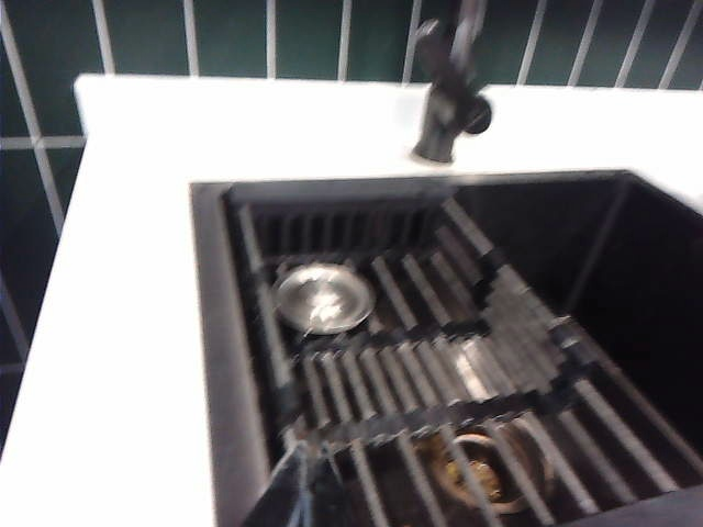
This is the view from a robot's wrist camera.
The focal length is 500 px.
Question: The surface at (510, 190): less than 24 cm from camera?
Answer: no

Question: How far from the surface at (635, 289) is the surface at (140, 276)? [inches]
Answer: It's about 20.2 in.

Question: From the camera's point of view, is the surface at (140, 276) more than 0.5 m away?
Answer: no

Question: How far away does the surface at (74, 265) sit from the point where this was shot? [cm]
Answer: It's 32.8 cm away.

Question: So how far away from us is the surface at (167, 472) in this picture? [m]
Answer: Roughly 0.217 m.

